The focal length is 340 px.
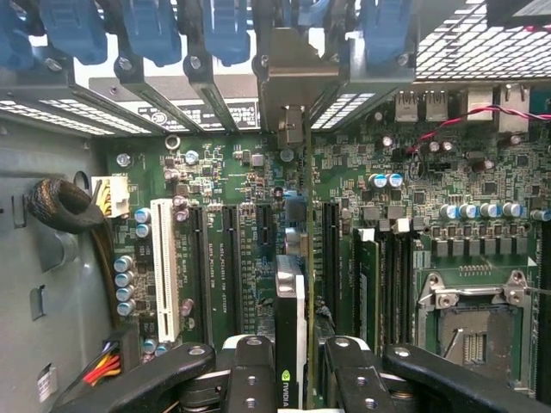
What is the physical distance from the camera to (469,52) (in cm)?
13.5

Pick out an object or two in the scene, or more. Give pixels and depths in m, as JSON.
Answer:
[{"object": "green motherboard", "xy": [215, 172], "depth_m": 0.209}, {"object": "processor socket", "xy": [469, 331], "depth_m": 0.220}, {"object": "gpu", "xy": [290, 335], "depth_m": 0.135}]

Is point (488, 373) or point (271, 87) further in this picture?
point (488, 373)

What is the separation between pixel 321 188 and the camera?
0.21 metres

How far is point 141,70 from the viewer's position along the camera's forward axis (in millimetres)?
99

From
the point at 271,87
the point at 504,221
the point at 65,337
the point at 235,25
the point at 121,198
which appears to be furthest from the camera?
the point at 504,221

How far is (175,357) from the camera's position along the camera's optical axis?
0.310ft

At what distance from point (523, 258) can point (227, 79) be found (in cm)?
22.3

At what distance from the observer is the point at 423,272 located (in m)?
0.22

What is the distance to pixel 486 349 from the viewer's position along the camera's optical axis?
0.729 feet

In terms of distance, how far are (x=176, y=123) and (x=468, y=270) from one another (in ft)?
0.67

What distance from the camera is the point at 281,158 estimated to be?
210 millimetres

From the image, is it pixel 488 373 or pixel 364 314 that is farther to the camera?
pixel 488 373

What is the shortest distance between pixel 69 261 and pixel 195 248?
6.8 cm

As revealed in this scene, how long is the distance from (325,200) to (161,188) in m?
0.10

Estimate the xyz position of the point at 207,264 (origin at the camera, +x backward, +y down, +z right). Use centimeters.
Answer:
(-21.2, 3.4, -4.2)

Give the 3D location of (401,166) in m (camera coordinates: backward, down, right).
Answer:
(-0.212, -0.027, 0.079)

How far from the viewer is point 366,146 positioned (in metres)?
0.21
